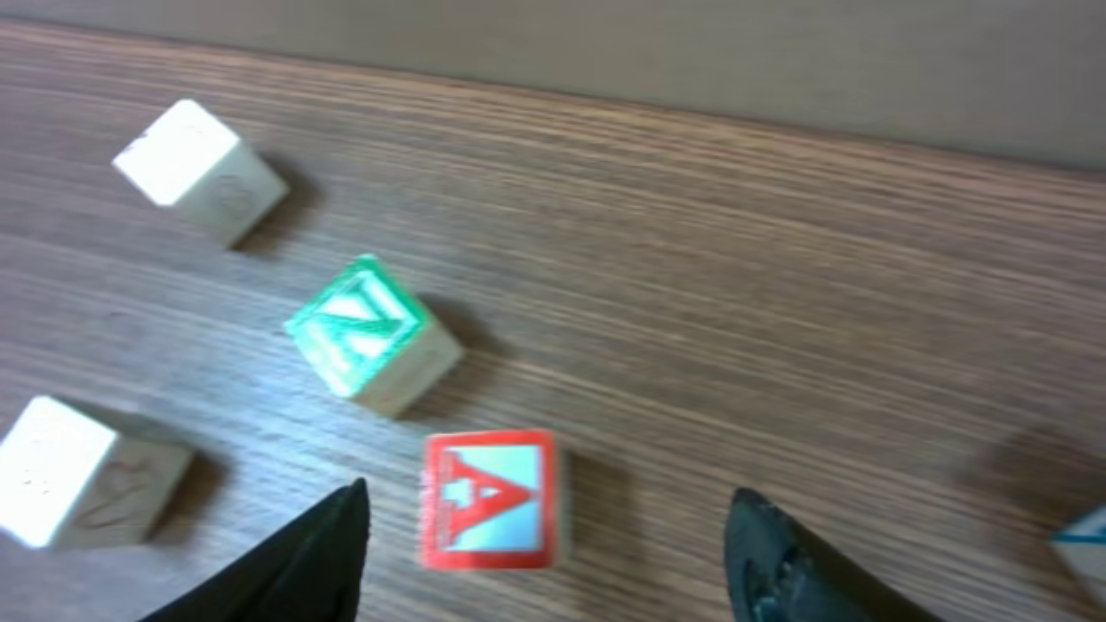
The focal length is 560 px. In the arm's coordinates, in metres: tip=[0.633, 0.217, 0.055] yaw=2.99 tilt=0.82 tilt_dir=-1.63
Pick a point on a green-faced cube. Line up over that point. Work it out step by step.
Green-faced cube: pixel (377, 346)
Spot straight below the gripper: (560, 520)
Gap right in the image ≈ -0.047 m
Gap up in the image ≈ 0.041 m
Image right, in the arm's axes = (cos(yaw), sin(yaw)) = (cos(2.99), sin(2.99)) = (-0.989, 0.151)
Image up, in the arm's axes = (-sin(yaw), cos(yaw)) = (-0.151, -0.989)
Move = gap right × image right + gap up × image up = -0.047 × (-0.989, 0.151) + 0.041 × (-0.151, -0.989) = (0.040, -0.048) m
Target = tip + move = (0.633, 0.217) + (0.040, -0.048) = (0.673, 0.169) m
Distance to move = √(0.040² + (-0.048)²) = 0.062 m
Lined up before the move (within 0.02 m)? 0.062 ≥ 0.02, so no
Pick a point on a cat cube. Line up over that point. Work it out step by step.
Cat cube: pixel (493, 519)
Spot straight below the gripper: (560, 520)
Gap right in the image ≈ -0.015 m
Gap up in the image ≈ 0.001 m
Image right, in the arm's axes = (cos(yaw), sin(yaw)) = (cos(2.99), sin(2.99)) = (-0.989, 0.151)
Image up, in the arm's axes = (-sin(yaw), cos(yaw)) = (-0.151, -0.989)
Move = gap right × image right + gap up × image up = -0.015 × (-0.989, 0.151) + 0.001 × (-0.151, -0.989) = (0.015, -0.003) m
Target = tip + move = (0.633, 0.217) + (0.015, -0.003) = (0.648, 0.214) m
Distance to move = √(0.015² + (-0.003)²) = 0.015 m
Lined up before the move (within 0.02 m)? 0.015 < 0.02, so yes
